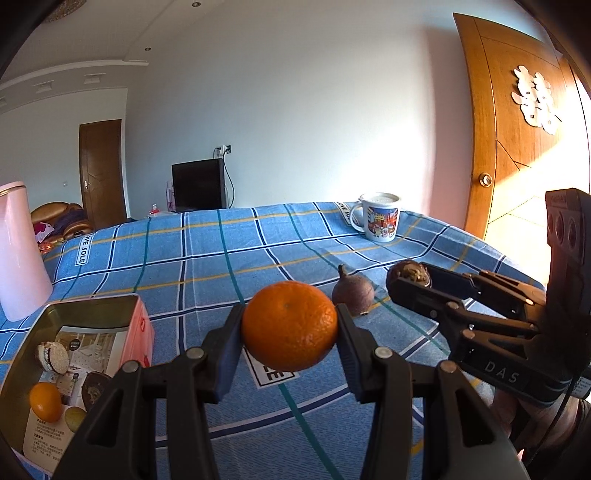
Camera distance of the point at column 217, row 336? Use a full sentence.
The camera's distance to the point at column 217, row 336 comes out to 8.8cm.

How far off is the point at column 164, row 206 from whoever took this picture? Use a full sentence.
By my estimate, the point at column 164, row 206 is 252.9cm from the camera.

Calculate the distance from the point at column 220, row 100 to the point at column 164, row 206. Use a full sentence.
Measured point to point, the point at column 220, row 100 and the point at column 164, row 206 are 158.6cm apart.

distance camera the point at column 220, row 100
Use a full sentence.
The estimated depth of the point at column 220, row 100 from the camera is 152.2cm.

